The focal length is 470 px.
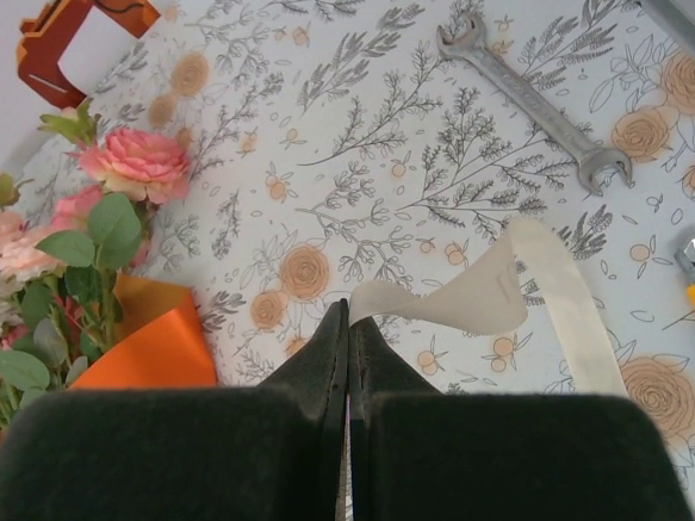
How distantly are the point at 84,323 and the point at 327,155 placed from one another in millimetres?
226

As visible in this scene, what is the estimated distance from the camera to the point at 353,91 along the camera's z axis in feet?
1.076

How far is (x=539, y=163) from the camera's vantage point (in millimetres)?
273

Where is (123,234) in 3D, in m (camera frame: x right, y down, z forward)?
(-0.167, -0.020, 0.350)

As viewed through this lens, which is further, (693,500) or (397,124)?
(397,124)

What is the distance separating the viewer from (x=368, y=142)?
12.60 inches

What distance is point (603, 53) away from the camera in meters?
0.262

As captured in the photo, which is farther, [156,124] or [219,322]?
[156,124]

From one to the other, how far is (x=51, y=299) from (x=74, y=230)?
0.276 ft

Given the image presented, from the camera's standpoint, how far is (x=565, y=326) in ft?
0.855

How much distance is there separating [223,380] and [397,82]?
250 millimetres

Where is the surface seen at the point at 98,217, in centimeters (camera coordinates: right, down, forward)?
(-18.2, -3.1, 34.4)

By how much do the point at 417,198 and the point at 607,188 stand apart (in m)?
0.110

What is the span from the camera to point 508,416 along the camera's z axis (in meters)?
0.033

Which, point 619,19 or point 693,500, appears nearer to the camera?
point 693,500

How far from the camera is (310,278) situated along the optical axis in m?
0.332

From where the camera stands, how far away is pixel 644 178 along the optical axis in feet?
0.820
